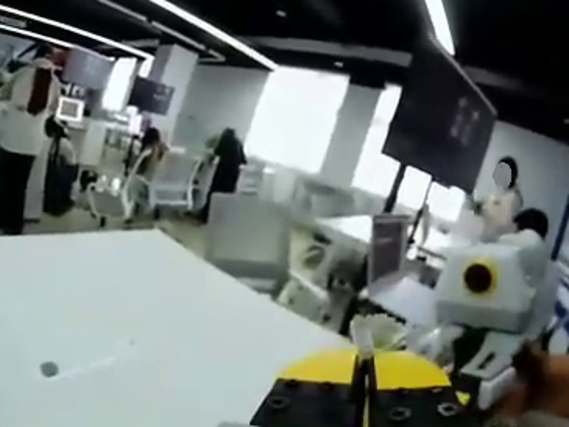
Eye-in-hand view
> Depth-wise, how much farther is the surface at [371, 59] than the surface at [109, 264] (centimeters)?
~305.3 centimetres
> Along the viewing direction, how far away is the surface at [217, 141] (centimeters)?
~407.8 centimetres
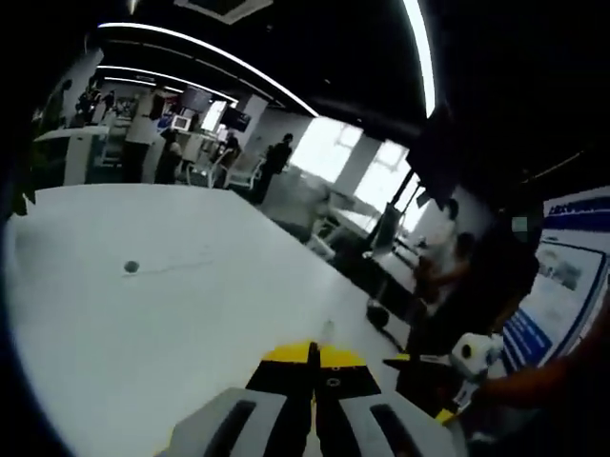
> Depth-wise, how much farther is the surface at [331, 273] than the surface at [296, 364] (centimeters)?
~70.2 centimetres
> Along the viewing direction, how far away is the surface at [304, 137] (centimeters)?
~509.3 centimetres
